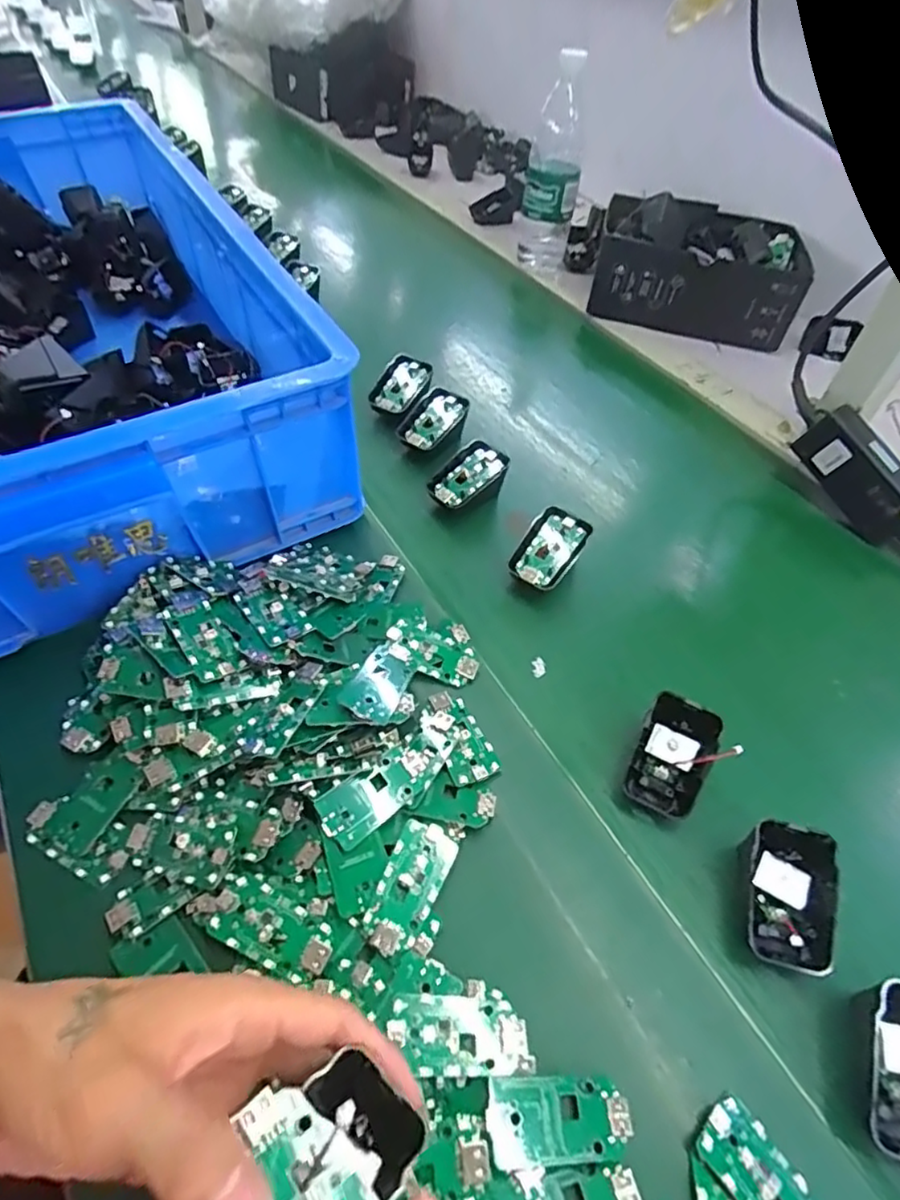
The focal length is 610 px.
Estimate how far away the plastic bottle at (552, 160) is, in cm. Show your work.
Endpoints: (571, 48), (538, 273)
Actual size ≈ 28.8 cm
Size in the image = sqrt((571 - 538)^2 + (273 - 48)^2) = 227 px
Distance = focal length * actual size / size in the image = 610 * 28.8 / 227 = 77.4 cm
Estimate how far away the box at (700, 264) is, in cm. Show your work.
Endpoints: (599, 248), (806, 295)
Actual size ≈ 27.0 cm
Size in the image = sqrt((806 - 599)^2 + (295 - 248)^2) = 212 px
Distance = focal length * actual size / size in the image = 610 * 27.0 / 212 = 77.7 cm
